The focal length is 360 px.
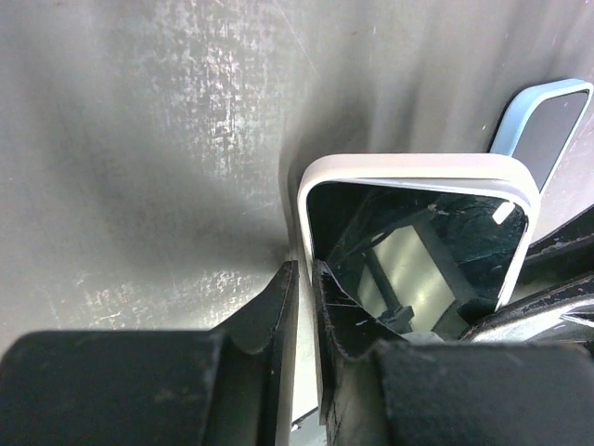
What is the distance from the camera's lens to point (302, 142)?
12.1 cm

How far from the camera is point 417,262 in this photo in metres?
0.13

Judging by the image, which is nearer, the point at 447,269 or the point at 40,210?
the point at 40,210

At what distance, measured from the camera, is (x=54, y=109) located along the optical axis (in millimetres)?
77

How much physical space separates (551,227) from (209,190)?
15.13 inches

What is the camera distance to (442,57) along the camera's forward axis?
5.46 inches

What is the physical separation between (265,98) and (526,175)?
81 millimetres

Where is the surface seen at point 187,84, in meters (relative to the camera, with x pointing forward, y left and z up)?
(0.090, 0.029, 0.035)

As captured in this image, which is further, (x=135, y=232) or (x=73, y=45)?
(x=135, y=232)

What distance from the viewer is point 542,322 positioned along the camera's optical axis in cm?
13.8

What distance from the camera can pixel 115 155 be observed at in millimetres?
89

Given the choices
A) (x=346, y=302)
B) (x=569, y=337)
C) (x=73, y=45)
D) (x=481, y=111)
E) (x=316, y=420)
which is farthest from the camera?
(x=316, y=420)

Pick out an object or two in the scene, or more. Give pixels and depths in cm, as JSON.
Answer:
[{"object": "black phone", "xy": [418, 251], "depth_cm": 12.7}]

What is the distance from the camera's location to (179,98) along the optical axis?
0.09 m

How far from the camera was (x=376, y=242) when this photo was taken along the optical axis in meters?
0.13

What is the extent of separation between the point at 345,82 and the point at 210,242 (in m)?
0.07

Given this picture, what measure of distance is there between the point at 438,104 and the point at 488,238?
2.60 inches

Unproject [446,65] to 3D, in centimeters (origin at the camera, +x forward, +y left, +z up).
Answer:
(14.3, -5.8, 6.3)
